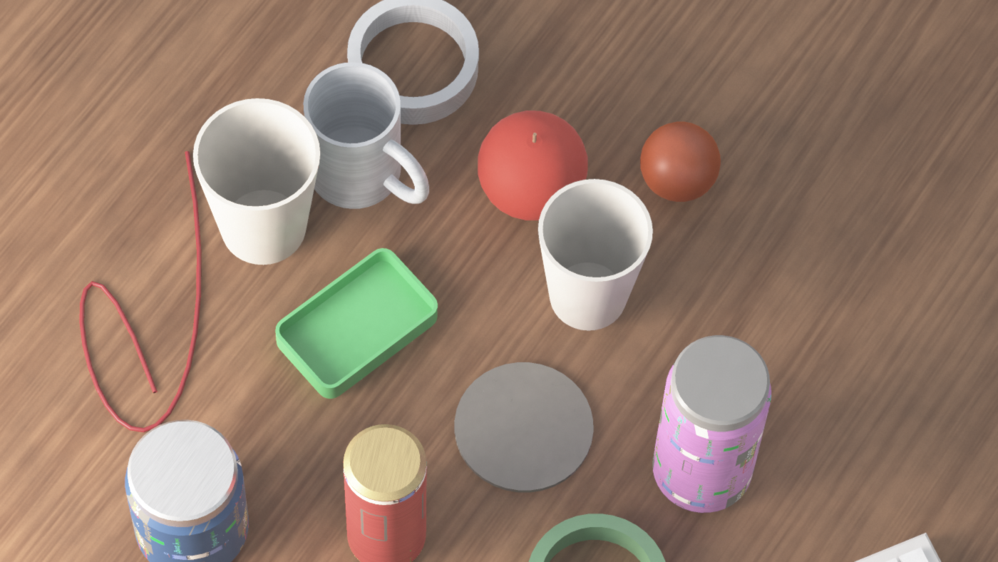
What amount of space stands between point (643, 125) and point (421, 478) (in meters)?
0.386

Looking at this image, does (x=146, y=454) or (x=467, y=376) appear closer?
(x=146, y=454)

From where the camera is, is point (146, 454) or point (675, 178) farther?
point (675, 178)

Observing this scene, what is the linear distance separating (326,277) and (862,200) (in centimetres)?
38.6

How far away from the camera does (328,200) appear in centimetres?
226.8

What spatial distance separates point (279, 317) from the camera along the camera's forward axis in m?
2.230

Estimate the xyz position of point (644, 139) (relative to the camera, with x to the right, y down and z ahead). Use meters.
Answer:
(0.105, -0.102, 2.298)

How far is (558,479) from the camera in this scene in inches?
85.74

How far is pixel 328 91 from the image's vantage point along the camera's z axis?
7.331 ft

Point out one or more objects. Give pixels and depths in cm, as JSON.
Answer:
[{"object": "tray", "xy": [356, 323], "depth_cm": 222.6}, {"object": "coaster", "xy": [523, 427], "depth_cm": 219.4}]

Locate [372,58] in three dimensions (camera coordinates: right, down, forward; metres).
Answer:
(-0.092, -0.162, 2.322)

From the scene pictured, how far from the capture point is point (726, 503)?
2.162 metres

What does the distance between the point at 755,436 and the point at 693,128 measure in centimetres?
26.9

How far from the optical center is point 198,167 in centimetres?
215.6

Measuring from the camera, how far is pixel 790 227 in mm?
2270

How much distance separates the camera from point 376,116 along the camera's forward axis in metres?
2.269

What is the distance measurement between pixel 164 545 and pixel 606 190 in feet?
1.255
